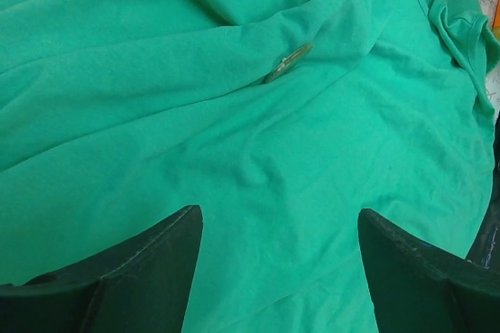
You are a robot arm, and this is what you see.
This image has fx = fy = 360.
In 3D, how far are the fingertips from the brooch near <286, 62>? Roughly is fine. Tell me briefly.
About 121 mm straight-line.

